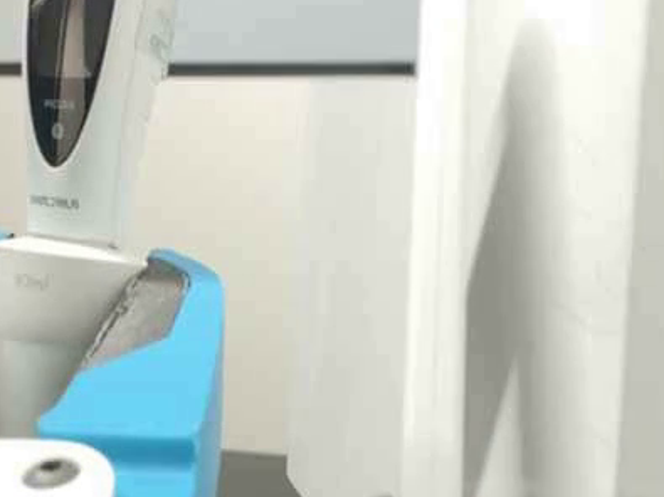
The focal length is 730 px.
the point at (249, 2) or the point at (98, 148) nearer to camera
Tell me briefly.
Closer: the point at (98, 148)

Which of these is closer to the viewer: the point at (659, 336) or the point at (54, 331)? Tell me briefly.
The point at (54, 331) is nearer the lens.

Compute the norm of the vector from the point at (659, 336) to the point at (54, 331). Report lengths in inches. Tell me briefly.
They're about 8.9 inches apart.

